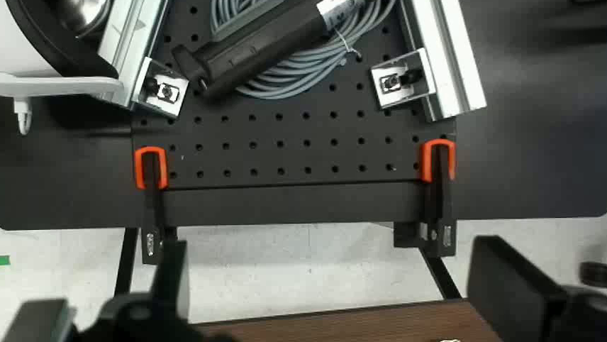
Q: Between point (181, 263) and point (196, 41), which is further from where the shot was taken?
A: point (196, 41)
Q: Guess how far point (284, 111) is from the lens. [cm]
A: 51.7 centimetres
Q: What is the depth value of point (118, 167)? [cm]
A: 51.9 centimetres
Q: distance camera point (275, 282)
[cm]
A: 128.1 centimetres
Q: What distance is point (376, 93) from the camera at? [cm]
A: 52.5 centimetres
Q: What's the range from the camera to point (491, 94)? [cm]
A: 57.0 centimetres
